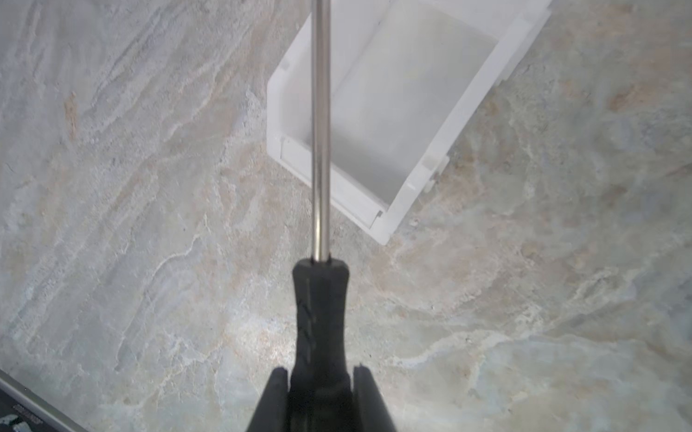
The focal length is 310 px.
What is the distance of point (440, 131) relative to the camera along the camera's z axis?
0.196 metres

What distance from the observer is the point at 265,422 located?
71 mm

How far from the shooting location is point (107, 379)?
12.94 inches

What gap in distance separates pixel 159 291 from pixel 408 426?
10.40 inches

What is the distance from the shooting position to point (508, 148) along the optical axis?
0.245 meters

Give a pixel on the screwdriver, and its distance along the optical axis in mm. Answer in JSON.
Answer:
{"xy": [321, 190], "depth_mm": 98}

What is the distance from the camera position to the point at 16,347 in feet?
1.193

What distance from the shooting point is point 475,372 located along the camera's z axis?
244mm

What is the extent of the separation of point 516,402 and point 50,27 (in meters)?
0.627

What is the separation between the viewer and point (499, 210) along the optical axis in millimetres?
245

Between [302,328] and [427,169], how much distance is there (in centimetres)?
14.1

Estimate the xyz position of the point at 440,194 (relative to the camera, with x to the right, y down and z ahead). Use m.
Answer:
(0.076, -0.017, 0.255)

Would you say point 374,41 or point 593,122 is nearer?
point 593,122

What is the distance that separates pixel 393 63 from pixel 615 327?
246mm

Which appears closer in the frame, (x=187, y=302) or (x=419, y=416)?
(x=419, y=416)

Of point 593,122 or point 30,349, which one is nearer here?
point 593,122

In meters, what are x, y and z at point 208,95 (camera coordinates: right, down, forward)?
(-0.143, -0.117, 0.314)

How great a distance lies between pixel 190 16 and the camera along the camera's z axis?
324 mm
